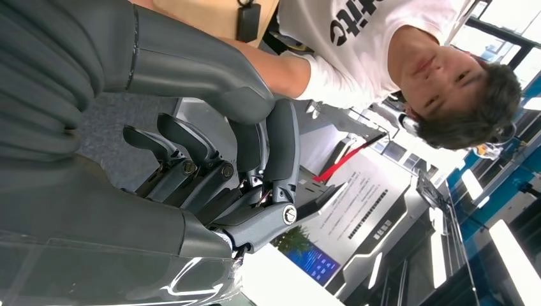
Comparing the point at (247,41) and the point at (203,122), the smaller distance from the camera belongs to the point at (247,41).
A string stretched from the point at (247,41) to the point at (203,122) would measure 1.199 m.
